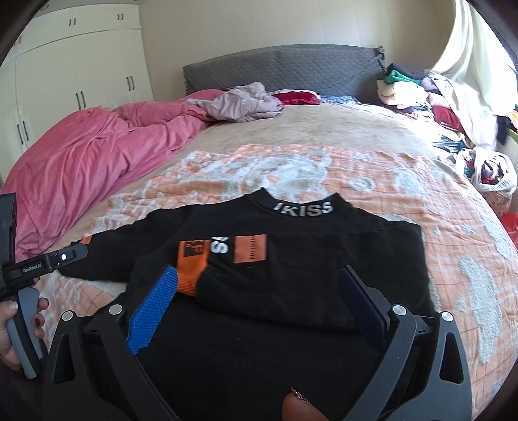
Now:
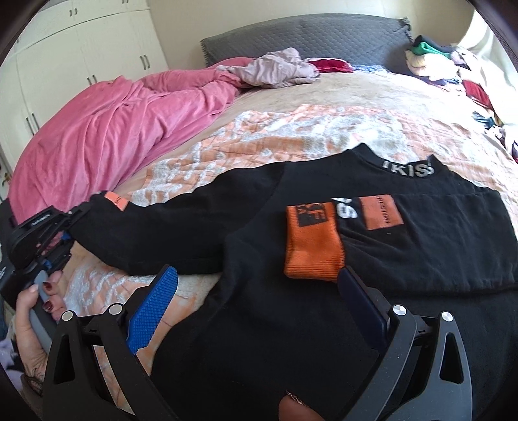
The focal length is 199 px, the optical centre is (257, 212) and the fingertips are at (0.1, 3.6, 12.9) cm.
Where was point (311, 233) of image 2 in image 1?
[189, 262]
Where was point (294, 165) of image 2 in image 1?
[200, 208]
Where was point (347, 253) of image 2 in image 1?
[200, 278]
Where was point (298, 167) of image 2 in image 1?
[202, 210]
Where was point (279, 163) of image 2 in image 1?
[192, 205]
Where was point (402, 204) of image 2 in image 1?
[273, 243]
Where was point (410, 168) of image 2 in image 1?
[302, 209]
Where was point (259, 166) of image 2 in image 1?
[178, 207]
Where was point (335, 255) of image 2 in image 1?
[192, 279]
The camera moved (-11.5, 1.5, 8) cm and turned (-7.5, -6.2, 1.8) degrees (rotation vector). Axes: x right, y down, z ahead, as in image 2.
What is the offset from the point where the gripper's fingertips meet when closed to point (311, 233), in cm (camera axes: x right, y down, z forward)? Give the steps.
In image 1: (189, 262)
Lens distortion: too large to triangulate
Estimated depth: about 18.7 cm
Right of the camera: about 5.3 cm
Down from the camera: about 2.1 cm
From the fingertips = (right, down, depth) - fingertips = (5.3, 2.1, 18.7) - (0.1, 3.6, 12.9) = (5.2, -1.5, 5.8) cm
If I closed now, would that point be between the fingertips? no
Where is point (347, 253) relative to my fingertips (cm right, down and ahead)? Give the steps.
In image 1: (200, 278)
Lens distortion: too large to triangulate
Estimated depth: about 15.2 cm
Right of the camera: about 7.5 cm
Down from the camera: about 3.4 cm
From the fingertips = (right, down, depth) - fingertips = (7.5, 3.4, 15.2) - (0.1, 3.6, 12.9) = (7.4, -0.2, 2.3) cm
If I closed now, would that point be between the fingertips? no
